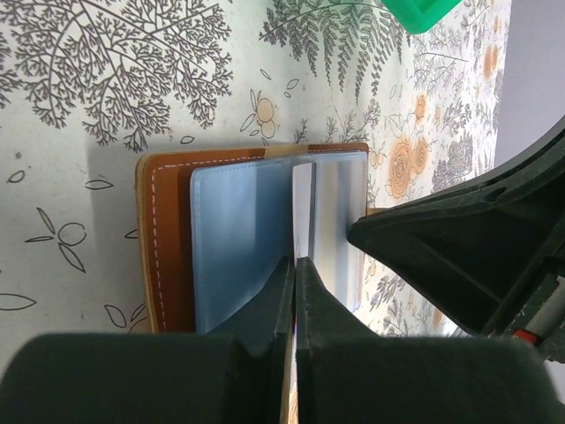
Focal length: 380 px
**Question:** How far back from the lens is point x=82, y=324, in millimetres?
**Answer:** About 109 millimetres.

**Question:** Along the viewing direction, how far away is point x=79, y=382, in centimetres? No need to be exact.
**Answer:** About 3 centimetres.

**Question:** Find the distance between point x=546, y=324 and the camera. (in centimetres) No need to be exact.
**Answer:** About 14 centimetres.

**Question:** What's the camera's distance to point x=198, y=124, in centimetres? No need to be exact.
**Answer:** About 13 centimetres.

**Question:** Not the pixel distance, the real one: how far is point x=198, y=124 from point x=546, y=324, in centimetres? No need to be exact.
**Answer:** About 15 centimetres.

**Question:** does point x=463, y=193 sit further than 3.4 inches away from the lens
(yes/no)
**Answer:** Yes.

